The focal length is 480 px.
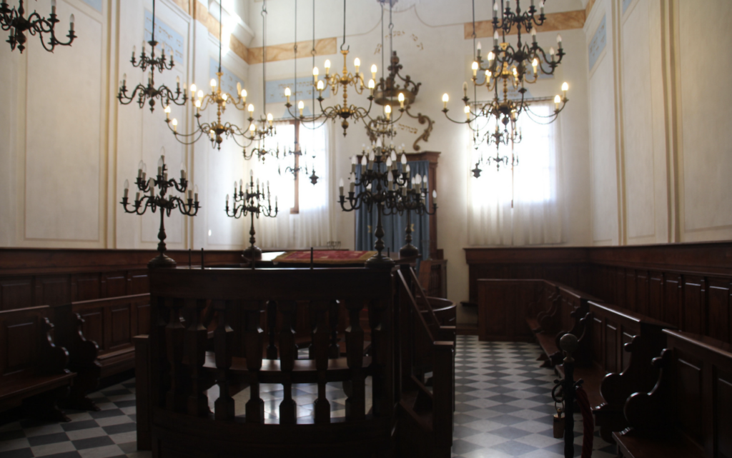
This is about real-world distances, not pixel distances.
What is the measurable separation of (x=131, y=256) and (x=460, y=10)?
8122 millimetres

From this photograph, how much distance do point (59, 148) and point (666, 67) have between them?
7.51 metres

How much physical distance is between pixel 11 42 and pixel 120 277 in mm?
3625

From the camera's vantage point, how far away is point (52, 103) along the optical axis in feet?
19.9

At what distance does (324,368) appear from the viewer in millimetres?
2217

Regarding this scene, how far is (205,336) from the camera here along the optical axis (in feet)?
7.45

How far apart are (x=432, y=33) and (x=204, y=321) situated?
30.3 ft

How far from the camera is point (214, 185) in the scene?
9.83m

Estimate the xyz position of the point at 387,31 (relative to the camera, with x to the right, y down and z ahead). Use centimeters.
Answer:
(48, -436, 1061)

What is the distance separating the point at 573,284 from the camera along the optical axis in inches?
359

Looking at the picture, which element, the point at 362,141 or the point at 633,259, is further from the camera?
the point at 362,141

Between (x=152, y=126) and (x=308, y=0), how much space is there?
17.1 ft

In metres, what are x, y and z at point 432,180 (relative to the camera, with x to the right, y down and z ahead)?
(1.38, -1.01, 9.97)

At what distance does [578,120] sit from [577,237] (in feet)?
7.66

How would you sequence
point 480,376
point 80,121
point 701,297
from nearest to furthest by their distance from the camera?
1. point 701,297
2. point 480,376
3. point 80,121

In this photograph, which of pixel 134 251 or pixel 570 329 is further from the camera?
pixel 134 251

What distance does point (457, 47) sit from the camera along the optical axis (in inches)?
403

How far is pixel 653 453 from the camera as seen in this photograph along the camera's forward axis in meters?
2.23

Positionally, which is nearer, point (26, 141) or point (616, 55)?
point (26, 141)

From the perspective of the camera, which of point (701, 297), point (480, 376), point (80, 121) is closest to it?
point (701, 297)

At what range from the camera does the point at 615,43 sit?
7.61 meters

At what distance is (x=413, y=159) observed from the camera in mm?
10062

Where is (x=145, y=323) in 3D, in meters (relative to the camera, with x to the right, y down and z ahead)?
(-2.40, 1.03, 5.24)
